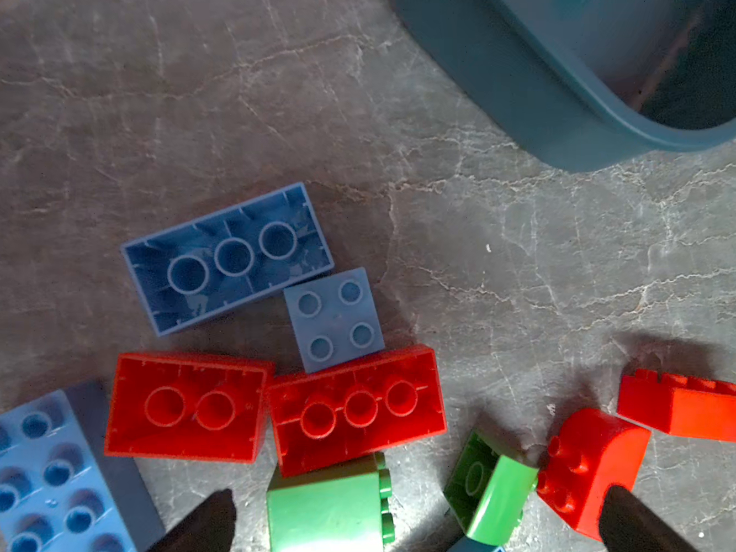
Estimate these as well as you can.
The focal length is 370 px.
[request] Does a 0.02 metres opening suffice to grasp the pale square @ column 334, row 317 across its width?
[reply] No
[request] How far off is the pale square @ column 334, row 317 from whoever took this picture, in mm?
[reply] Estimated at 145 millimetres.
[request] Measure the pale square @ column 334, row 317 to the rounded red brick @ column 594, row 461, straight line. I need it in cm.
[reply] About 12.2 centimetres apart.
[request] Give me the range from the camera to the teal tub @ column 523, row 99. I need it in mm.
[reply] Somewhere near 143 millimetres.
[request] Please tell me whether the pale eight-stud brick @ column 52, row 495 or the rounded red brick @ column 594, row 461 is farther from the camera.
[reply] The rounded red brick.
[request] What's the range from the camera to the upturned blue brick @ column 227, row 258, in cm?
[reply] I'd say 13.8 centimetres.
